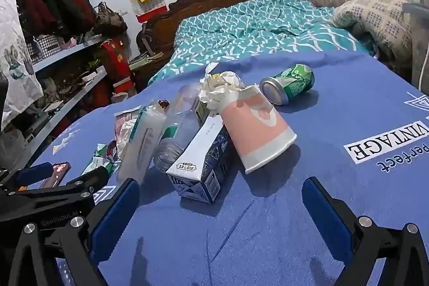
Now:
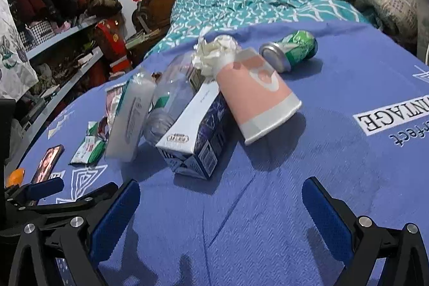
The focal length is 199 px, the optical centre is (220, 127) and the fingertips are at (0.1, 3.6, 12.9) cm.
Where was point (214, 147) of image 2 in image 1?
[218, 175]
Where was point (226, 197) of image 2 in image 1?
[227, 219]
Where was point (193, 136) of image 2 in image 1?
[200, 165]
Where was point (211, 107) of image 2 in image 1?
[216, 139]
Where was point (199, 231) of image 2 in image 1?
[204, 248]
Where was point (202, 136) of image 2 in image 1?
[208, 165]
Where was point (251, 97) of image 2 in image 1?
[252, 132]
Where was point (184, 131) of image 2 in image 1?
[192, 161]
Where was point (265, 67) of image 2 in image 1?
[265, 104]
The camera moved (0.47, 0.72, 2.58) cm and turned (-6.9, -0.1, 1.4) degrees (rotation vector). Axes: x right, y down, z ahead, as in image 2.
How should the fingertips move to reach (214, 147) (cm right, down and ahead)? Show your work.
Same point in image 1: (218, 175)
Lens distortion: small
Without the rotation = (218, 175) rotated by (6.9, 0.1, -1.4) degrees = (219, 150)
Disparity in x = 219 - 214 = 5 px, too small to triangulate
Depth by eye ≈ 19.1 cm
Right of the camera = (x - centre x) × depth / focal length = (214 - 220) × 19.1 / 199 = -0.6 cm
Down from the camera = (y - centre y) × depth / focal length = (147 - 127) × 19.1 / 199 = 1.9 cm
From the fingertips = (right, down, depth) - fingertips = (-0.6, 1.9, 19.1) - (0.1, 3.6, 12.9) = (-0.7, -1.7, 6.2) cm
Between the fingers? no
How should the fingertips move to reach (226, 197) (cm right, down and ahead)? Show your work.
Same point in image 1: (227, 219)
Lens distortion: small
Without the rotation = (227, 219) rotated by (6.9, 0.1, -1.4) degrees = (229, 191)
Disparity in y = 191 - 197 = -6 px, too small to triangulate
Depth by eye ≈ 17.2 cm
Right of the camera ≈ 0.5 cm
Down from the camera ≈ 6.4 cm
From the fingertips = (right, down, depth) - fingertips = (0.5, 6.4, 17.2) - (0.1, 3.6, 12.9) = (0.4, 2.8, 4.3) cm
Between the fingers? no
